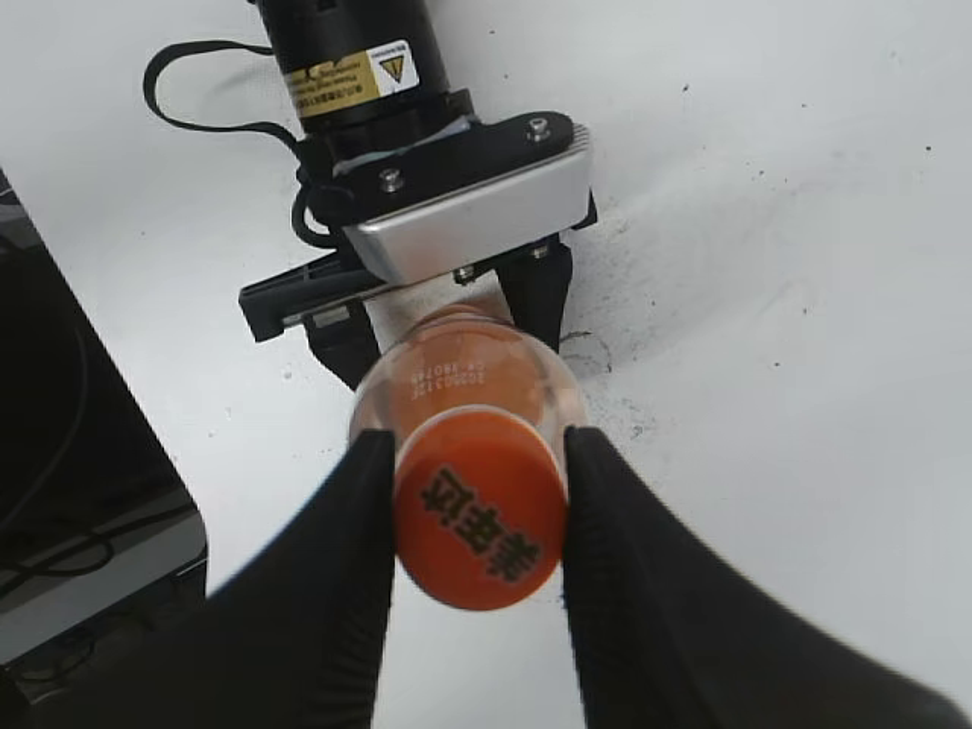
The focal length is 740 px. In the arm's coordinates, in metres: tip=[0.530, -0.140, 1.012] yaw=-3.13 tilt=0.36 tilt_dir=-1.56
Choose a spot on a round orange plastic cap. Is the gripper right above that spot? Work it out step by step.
Round orange plastic cap: at (482, 515)
Where the gripper would land: (482, 491)
Error right in the image ≈ -0.001 m
Error up in the image ≈ -0.001 m
Image right, in the arm's axes = (cos(yaw), sin(yaw)) = (cos(-3.13), sin(-3.13)) = (-1.000, -0.012)
Image up, in the arm's axes = (-sin(yaw), cos(yaw)) = (0.012, -1.000)
Move = error right × image right + error up × image up = -0.001 × (-1.000, -0.012) + (-0.001) × (0.012, -1.000) = (0.001, 0.001) m
New position = tip + move = (0.530, -0.140) + (0.001, 0.001) = (0.531, -0.139) m
Distance to move = √(0.001² + 0.001²) = 0.001 m
Lined up (within 0.02 m)? 0.001 < 0.02, so yes
